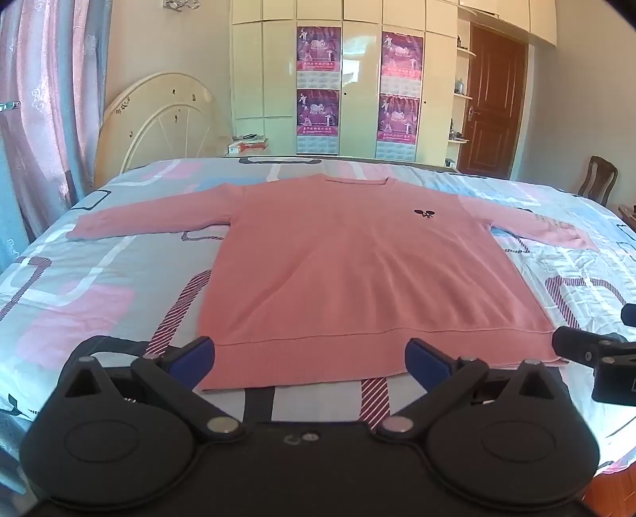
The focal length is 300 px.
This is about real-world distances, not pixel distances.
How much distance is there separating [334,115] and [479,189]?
2.102 meters

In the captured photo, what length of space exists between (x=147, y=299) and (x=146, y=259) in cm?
10.4

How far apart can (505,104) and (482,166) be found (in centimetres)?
88.8

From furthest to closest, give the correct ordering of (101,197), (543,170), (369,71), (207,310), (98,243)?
(543,170), (369,71), (101,197), (98,243), (207,310)

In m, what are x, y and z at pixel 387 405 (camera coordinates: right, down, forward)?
(0.068, 0.123, 0.245)

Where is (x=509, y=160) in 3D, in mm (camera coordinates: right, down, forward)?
(2510, -1402, 2966)

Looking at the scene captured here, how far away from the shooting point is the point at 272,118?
2.455 meters

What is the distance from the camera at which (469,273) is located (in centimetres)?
40.3

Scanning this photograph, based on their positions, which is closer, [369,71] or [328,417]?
[328,417]

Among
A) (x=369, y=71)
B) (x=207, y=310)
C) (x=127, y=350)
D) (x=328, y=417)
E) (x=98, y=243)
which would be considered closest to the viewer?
(x=328, y=417)

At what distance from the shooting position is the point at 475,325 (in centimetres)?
31.5

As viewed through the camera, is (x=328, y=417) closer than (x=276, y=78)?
Yes

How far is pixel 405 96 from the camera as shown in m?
2.291

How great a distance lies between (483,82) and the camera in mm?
2430

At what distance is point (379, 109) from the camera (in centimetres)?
238.3

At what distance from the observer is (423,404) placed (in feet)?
0.217

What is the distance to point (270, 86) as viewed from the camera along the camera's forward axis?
2278mm

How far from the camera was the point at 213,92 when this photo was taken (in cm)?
190.2

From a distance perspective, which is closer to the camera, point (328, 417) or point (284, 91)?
point (328, 417)

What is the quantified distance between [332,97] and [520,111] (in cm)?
241.4

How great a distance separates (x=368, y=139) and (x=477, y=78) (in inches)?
64.42

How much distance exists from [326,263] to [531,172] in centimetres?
367.7

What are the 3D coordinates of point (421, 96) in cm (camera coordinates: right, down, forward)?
(101.6, -163.2, 227.6)
